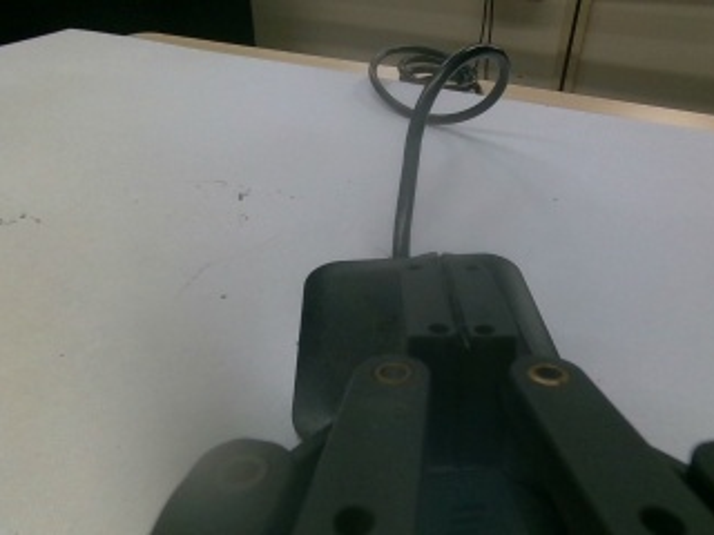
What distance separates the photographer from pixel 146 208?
0.909ft

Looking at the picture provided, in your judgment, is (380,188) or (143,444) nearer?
(143,444)

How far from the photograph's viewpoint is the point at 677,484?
0.05 m

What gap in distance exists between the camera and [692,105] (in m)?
1.17

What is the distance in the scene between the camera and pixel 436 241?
9.32 inches

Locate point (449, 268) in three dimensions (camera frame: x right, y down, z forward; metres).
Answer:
(0.020, 0.000, 0.104)

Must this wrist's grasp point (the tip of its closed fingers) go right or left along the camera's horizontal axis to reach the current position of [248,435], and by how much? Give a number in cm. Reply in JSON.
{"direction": "left", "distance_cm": 5.3}

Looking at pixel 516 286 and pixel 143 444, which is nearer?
pixel 516 286

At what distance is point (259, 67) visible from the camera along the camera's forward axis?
457 mm

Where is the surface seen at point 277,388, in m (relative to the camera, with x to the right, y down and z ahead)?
(-0.028, 0.043, 0.175)

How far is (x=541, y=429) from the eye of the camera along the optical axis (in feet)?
0.20

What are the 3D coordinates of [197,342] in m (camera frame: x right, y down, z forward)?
(-0.062, 0.029, 0.195)

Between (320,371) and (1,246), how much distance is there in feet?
0.79

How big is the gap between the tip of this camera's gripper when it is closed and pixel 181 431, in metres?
0.10

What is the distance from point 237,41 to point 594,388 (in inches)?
57.32

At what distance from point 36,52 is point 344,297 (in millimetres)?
586

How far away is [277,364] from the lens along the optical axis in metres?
0.18

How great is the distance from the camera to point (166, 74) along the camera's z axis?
45.8 cm

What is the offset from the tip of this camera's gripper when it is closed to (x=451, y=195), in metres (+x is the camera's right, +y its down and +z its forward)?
(0.036, -0.047, 0.159)

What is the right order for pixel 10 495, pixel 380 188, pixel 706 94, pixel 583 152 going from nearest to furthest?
pixel 10 495 < pixel 380 188 < pixel 583 152 < pixel 706 94

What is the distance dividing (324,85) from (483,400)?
15.06 inches

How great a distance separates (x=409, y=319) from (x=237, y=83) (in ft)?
1.30

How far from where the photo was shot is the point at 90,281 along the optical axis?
0.753 feet

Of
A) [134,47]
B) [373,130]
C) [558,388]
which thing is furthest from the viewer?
[134,47]

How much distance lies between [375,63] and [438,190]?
20.0cm

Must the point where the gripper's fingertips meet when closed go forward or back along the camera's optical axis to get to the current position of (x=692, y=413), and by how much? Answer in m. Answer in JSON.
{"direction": "forward", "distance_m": 0.043}
